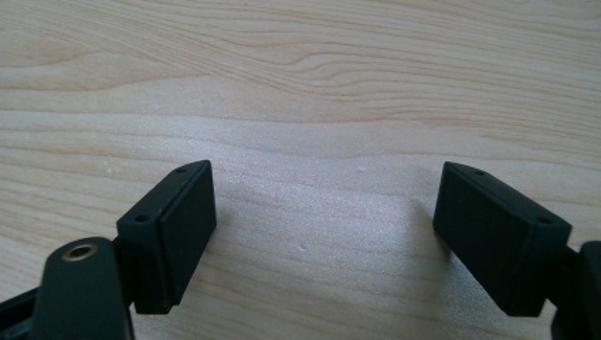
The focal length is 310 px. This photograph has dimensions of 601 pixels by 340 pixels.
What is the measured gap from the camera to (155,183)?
10.9cm

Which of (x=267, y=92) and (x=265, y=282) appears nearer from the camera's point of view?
(x=265, y=282)

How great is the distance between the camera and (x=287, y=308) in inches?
3.62

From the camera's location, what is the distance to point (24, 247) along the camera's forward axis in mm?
99

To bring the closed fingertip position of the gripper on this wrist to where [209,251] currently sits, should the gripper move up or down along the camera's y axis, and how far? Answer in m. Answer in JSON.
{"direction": "down", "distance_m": 0.020}

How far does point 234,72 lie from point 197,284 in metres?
0.087

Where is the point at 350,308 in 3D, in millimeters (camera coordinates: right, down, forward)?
(15, 42, 92)

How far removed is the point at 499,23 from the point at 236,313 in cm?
17.5

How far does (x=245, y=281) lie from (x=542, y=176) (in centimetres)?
11.2

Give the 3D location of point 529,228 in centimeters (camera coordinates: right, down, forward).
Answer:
(4.5, 1.2, 5.9)

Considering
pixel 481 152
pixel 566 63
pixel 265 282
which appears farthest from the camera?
pixel 566 63

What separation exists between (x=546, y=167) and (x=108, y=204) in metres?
0.159

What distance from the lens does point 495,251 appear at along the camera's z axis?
6.8 cm

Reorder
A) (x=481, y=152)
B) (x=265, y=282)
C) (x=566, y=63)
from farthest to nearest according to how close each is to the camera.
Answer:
(x=566, y=63) > (x=481, y=152) > (x=265, y=282)

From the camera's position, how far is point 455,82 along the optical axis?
0.435 ft

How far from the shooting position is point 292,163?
0.374 ft

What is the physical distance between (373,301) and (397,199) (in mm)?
35

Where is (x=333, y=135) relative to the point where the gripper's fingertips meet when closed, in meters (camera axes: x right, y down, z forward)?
(0.004, -0.020, 0.007)

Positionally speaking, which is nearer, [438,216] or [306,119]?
[438,216]

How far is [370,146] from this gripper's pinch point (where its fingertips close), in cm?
2.4

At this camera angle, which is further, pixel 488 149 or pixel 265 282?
pixel 488 149

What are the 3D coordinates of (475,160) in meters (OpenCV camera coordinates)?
(0.066, -0.003, 0.115)

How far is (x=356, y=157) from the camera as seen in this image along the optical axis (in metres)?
0.115

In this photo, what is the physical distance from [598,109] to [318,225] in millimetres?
128

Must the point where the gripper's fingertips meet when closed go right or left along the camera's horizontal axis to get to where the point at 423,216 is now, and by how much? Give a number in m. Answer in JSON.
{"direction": "right", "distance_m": 0.033}

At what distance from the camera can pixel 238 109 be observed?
0.125 meters

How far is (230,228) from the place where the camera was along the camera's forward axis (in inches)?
4.04
